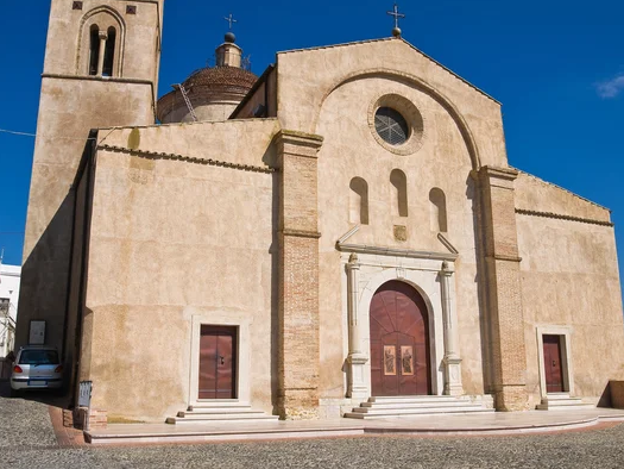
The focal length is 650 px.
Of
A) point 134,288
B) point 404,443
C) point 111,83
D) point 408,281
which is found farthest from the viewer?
point 111,83

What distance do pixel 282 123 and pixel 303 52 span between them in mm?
2197

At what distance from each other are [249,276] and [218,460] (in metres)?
6.70

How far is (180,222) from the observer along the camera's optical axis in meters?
15.2

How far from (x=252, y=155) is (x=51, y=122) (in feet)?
30.7

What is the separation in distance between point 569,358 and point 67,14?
20.6 meters

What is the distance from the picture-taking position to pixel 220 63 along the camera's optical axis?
99.5 ft

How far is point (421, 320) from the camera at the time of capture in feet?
59.0

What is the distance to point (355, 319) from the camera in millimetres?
16538

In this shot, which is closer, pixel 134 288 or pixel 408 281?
pixel 134 288

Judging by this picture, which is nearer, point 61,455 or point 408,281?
point 61,455

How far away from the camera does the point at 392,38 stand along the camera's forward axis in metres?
19.4

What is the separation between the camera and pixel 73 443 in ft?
35.5

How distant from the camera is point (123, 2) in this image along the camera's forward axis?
938 inches

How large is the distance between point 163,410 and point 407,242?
7.89m

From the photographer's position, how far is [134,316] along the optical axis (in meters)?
14.3

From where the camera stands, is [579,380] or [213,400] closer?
[213,400]

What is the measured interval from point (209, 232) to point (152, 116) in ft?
31.5

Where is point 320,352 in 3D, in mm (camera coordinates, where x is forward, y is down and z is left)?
(16028, 2928, -207)

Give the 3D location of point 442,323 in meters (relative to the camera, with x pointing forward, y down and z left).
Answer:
(17.91, 2.46, -3.63)

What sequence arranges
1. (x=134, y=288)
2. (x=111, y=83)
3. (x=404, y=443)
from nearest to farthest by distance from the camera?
1. (x=404, y=443)
2. (x=134, y=288)
3. (x=111, y=83)

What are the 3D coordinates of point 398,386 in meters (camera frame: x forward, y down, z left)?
(17.16, 4.03, -2.31)

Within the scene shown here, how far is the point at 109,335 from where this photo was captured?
1394cm
